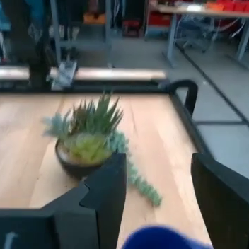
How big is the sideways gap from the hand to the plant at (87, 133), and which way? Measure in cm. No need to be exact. Should be 9 centimetres left.
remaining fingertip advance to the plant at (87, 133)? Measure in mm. Close to 241 millimetres.
